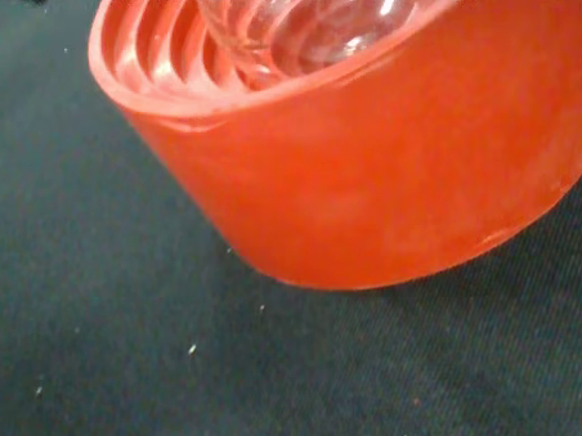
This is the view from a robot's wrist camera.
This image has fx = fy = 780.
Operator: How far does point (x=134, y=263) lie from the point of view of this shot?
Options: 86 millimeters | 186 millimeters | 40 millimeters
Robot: 186 millimeters
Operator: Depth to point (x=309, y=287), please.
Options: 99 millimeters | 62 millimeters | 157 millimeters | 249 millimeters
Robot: 157 millimeters
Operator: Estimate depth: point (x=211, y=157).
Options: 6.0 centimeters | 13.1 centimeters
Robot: 13.1 centimeters
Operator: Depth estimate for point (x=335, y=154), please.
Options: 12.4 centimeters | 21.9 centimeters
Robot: 12.4 centimeters
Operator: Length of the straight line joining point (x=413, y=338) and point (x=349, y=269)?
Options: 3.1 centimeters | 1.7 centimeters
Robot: 1.7 centimeters
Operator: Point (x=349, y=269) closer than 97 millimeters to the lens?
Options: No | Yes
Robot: No
